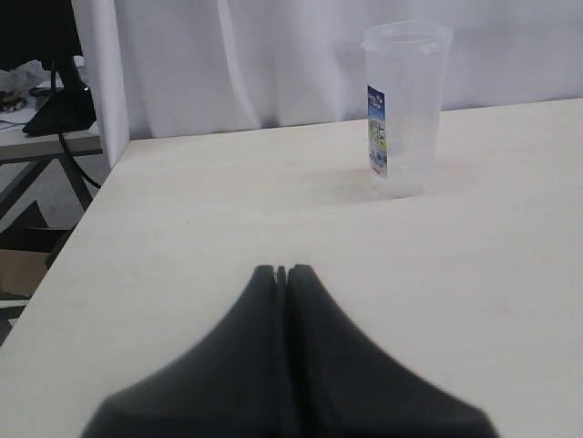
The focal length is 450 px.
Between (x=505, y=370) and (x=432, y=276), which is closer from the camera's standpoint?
(x=505, y=370)

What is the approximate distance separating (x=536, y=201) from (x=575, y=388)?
223 mm

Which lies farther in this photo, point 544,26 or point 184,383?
point 544,26

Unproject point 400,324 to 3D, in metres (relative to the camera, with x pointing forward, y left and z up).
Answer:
(0.351, -0.086, -0.098)

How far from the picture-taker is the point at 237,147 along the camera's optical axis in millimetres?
642

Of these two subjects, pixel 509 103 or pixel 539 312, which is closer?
pixel 539 312

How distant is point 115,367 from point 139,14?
0.45 metres

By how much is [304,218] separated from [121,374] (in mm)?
229

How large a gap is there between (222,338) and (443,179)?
483mm

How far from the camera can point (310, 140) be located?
0.64 meters

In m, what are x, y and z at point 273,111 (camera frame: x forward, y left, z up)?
(0.670, 0.024, 0.130)

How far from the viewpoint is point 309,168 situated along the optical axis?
1.877 feet

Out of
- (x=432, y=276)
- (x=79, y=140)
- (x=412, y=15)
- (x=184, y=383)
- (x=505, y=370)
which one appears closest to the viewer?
(x=184, y=383)

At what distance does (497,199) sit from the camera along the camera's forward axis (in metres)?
0.48

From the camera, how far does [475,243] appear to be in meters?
0.42

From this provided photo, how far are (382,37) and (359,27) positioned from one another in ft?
0.60

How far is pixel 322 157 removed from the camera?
0.59 metres

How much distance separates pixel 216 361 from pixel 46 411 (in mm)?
320

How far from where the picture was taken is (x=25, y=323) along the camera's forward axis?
39.2 centimetres

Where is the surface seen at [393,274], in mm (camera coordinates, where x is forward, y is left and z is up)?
(398, -92, -67)

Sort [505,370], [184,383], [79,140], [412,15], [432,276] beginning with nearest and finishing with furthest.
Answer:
[184,383] → [505,370] → [432,276] → [412,15] → [79,140]

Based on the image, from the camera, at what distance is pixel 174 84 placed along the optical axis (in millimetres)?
641

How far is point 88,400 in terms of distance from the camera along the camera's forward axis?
12.67 inches
